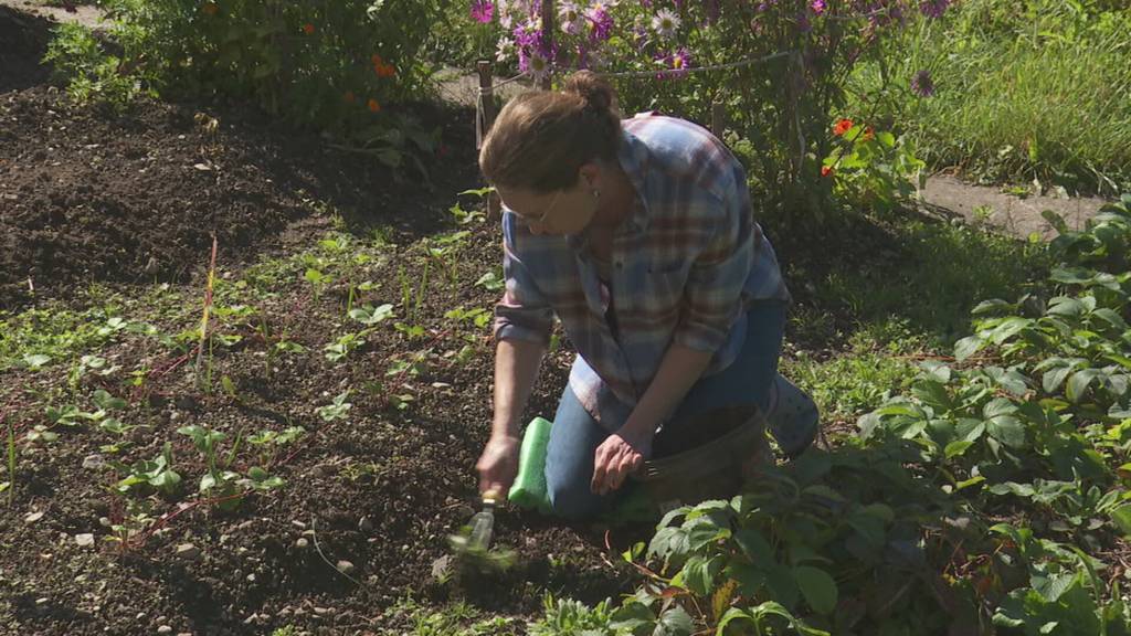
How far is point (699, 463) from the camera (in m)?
3.166
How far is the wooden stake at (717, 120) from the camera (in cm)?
447.3
